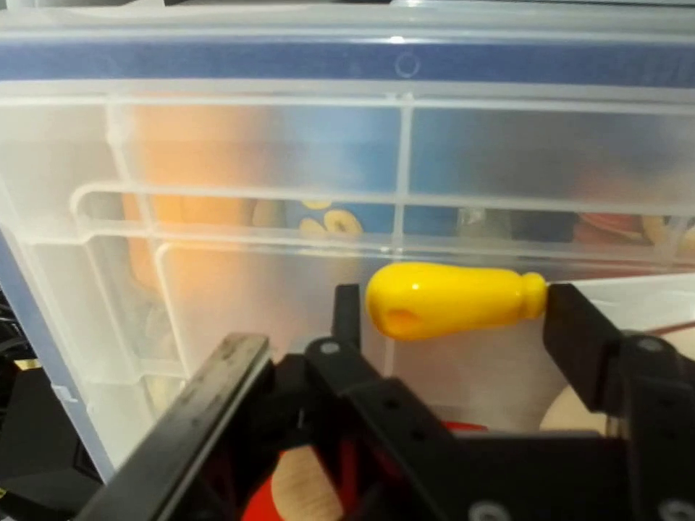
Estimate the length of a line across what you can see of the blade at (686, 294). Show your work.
Real size ≈ 1.6 cm
Edge pixels: (685, 273), (689, 322)
Size in pixels = √((689 - 685)² + (322 - 273)²) = 49 px
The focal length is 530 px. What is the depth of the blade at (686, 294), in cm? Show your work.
Distance from the camera = focal length · real size / size in pixels = 530 · 1.6 / 49 = 17.3 cm
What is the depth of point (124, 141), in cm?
15.6
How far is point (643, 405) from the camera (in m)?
0.091
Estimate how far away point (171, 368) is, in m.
0.217
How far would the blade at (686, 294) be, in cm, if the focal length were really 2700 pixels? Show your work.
Distance from the camera = focal length · real size / size in pixels = 2700 · 1.6 / 49 = 88.2 cm
